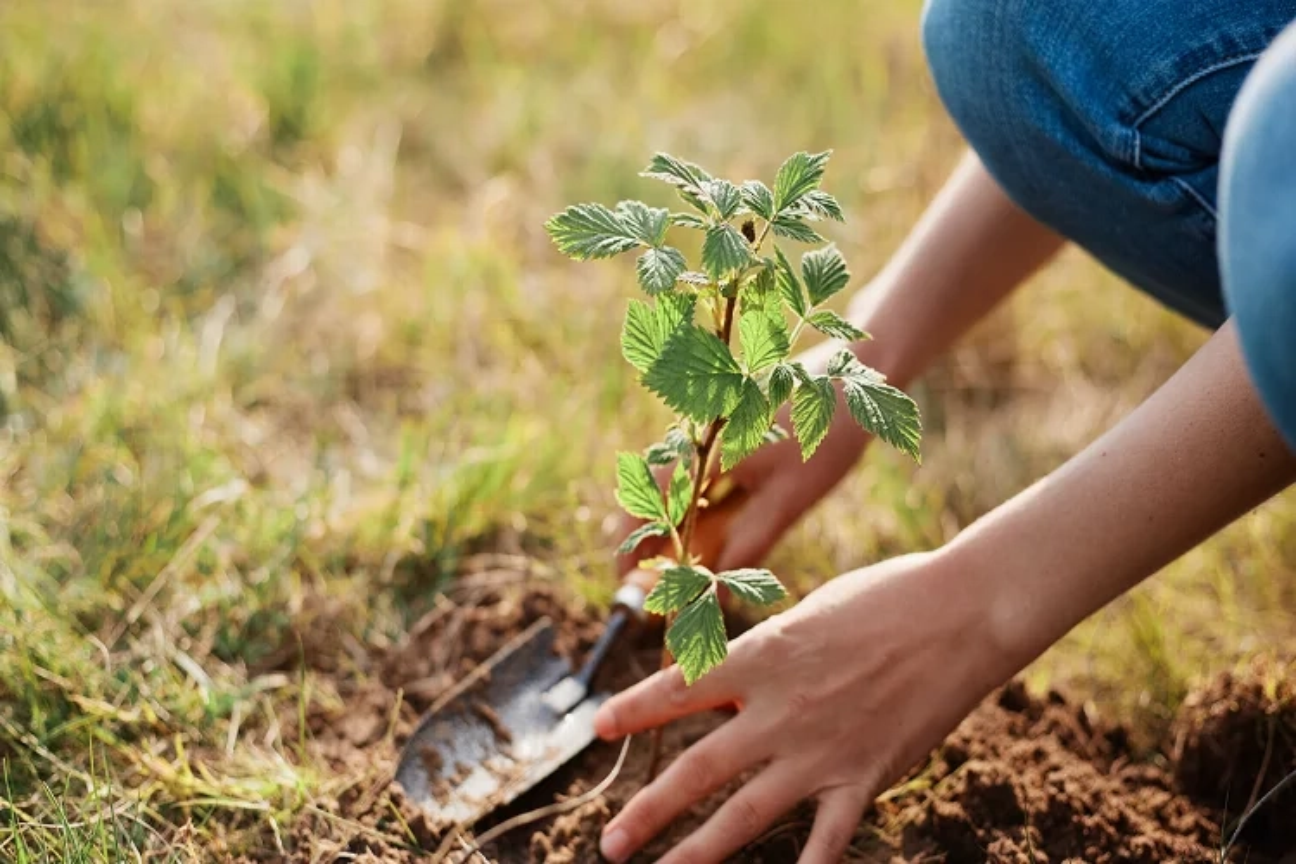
From where the picture was taken, the garden trowel is about 0.954 m away.
In the real scene, the point at (933,496) and the garden trowel located at (524,709) are separated by 0.291 m, point to point.
The young plant seedling is at a depth of 0.770 m.
Of the red-brown stem located at (693,519) and the point at (638,650), the one farther from the camera is the point at (638,650).
Straight-line distance, the red-brown stem located at (693,519) to the young plant seedling located at (726,374): 0.091 m.
As for the point at (818,536) and the point at (1175,190), the farther away is the point at (818,536).
